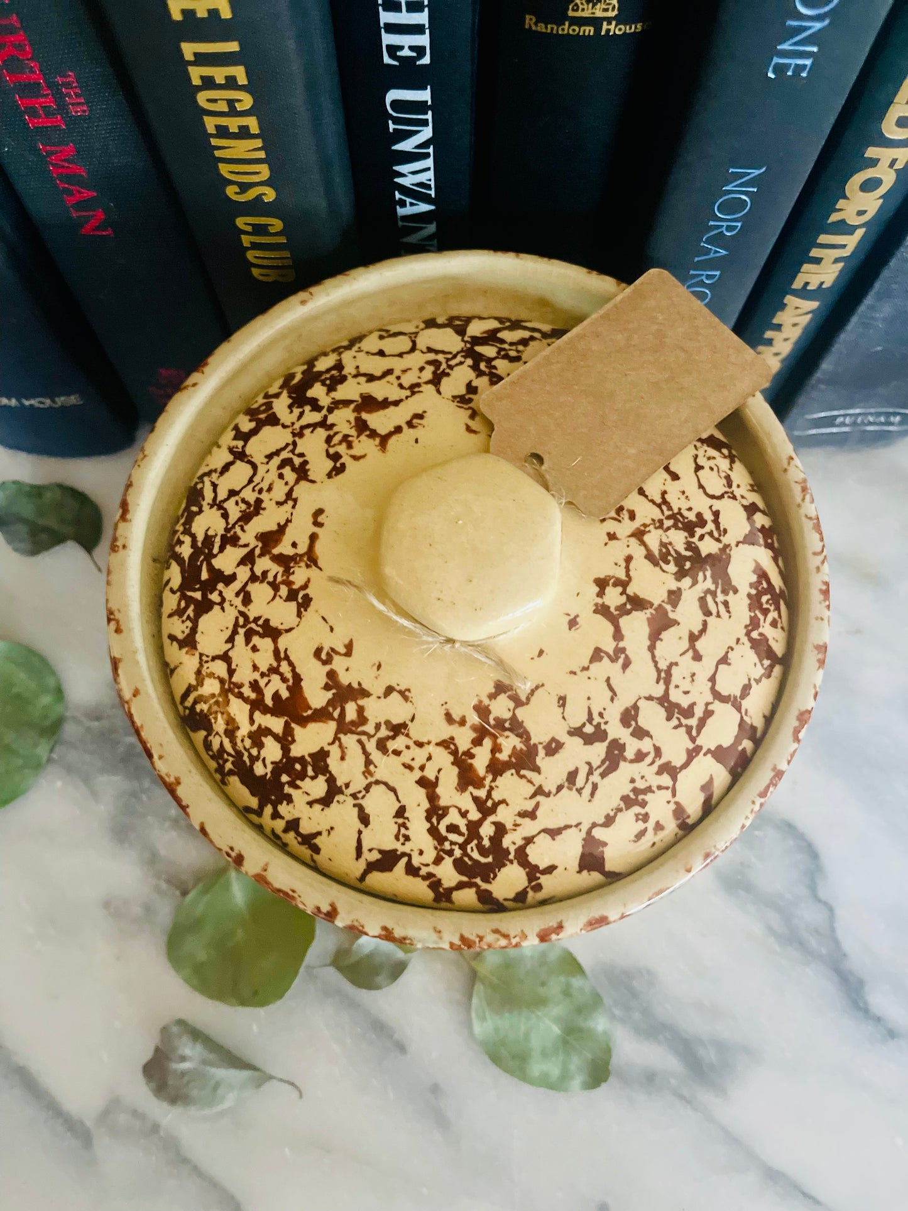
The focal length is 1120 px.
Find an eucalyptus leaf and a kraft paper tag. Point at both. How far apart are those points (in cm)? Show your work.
Eucalyptus leaf: pixel (200, 1071), depth ≈ 33.7 cm
Kraft paper tag: pixel (621, 393), depth ≈ 28.8 cm
Gap in the image plane ≈ 22.8 cm
Depth gap = 33.7 - 28.8 = 4.9 cm
Straight-line distance = √(gap in the image plane² + depth gap²) = √(22.8² + 4.9²) = 23.3 cm
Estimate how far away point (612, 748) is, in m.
0.268
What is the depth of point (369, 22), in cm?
27.0
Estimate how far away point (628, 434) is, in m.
0.283
